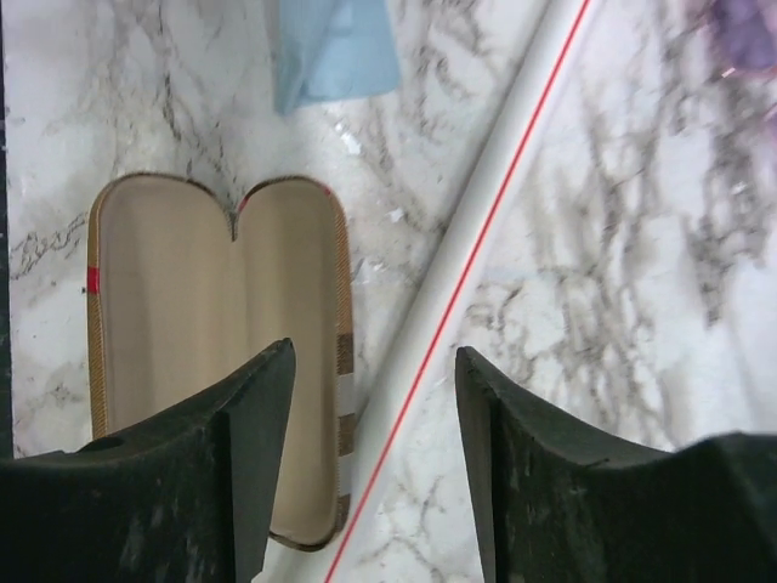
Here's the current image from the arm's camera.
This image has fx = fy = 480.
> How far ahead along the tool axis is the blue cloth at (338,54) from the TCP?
16.5 cm
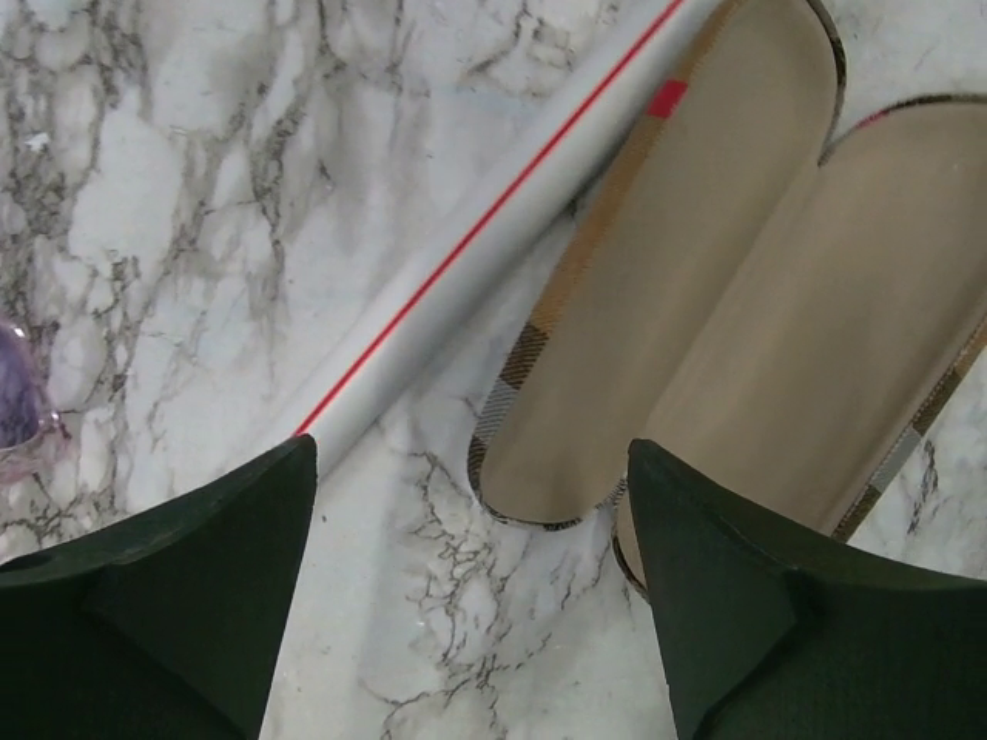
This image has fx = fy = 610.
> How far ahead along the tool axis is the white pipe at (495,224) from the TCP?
6.4 cm
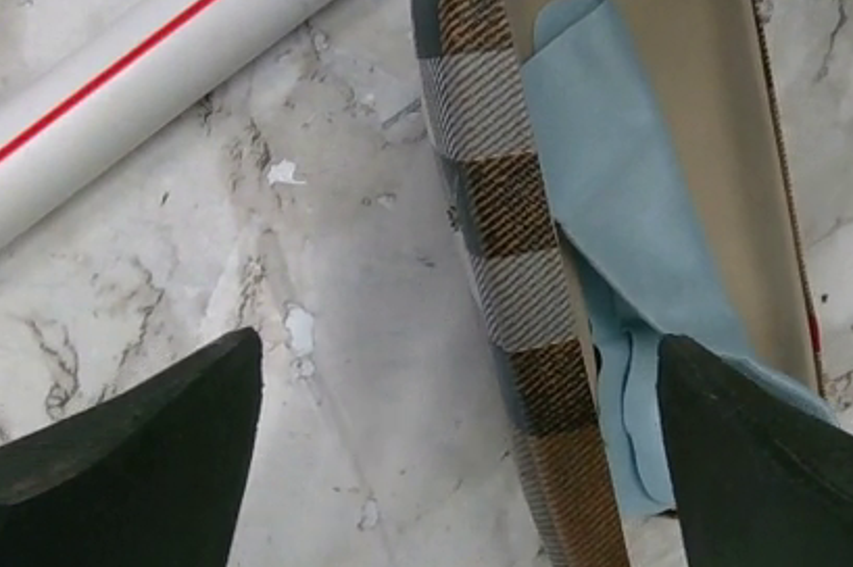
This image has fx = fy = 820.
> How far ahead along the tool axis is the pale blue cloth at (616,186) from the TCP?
5.3 cm
